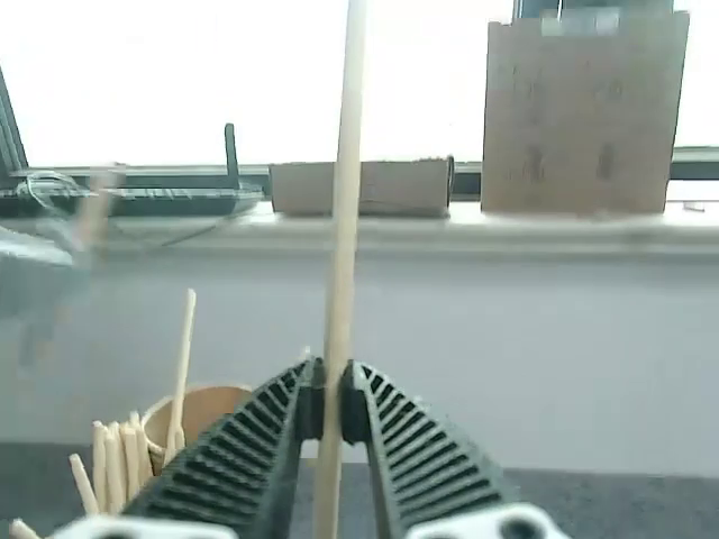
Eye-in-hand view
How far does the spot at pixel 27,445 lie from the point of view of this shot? ~605mm.
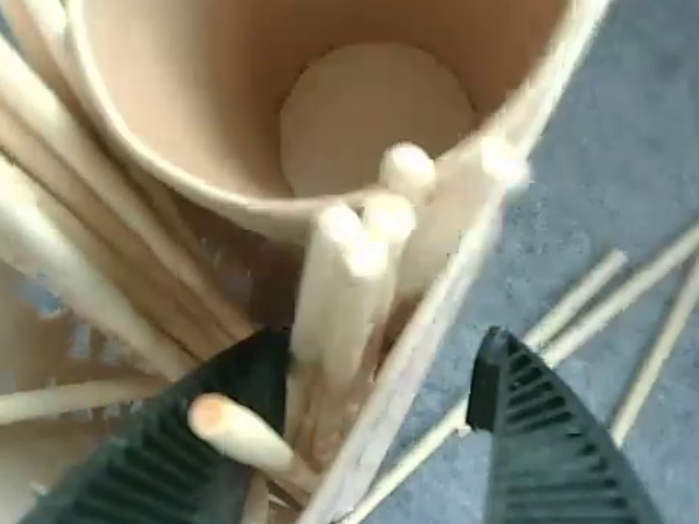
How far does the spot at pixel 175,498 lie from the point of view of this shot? ~89mm.
